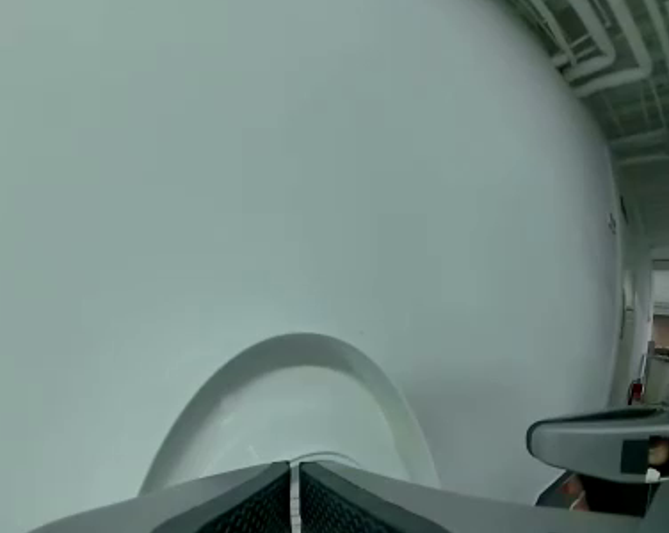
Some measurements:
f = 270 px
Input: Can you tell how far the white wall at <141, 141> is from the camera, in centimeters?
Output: 29.9
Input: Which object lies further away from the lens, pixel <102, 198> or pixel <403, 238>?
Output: pixel <403, 238>
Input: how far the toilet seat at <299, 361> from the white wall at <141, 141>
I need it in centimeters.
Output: 35.5
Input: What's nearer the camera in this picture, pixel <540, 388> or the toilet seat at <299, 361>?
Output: toilet seat at <299, 361>
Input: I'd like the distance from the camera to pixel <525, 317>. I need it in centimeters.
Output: 64.6
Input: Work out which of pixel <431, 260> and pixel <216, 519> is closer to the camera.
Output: pixel <216, 519>
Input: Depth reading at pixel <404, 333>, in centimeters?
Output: 44.3
